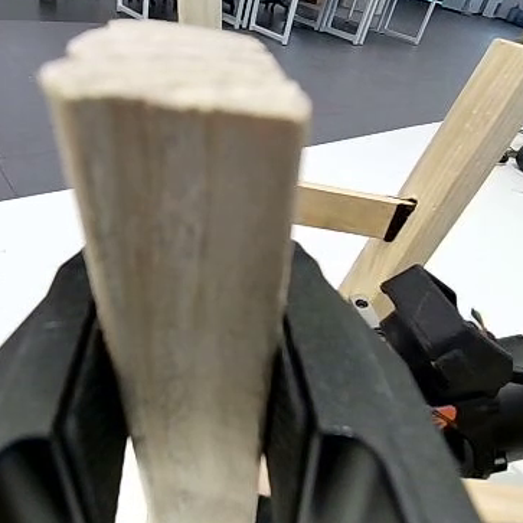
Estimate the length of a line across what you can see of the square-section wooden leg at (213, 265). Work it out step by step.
Physical size ≈ 7.3 cm
Edge pixels: (158, 21), (258, 463)
Size in pixels = √((258 - 158)² + (463 - 21)²) = 453 px
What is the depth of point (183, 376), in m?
0.063
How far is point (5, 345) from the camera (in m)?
0.060
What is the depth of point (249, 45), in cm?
6.3
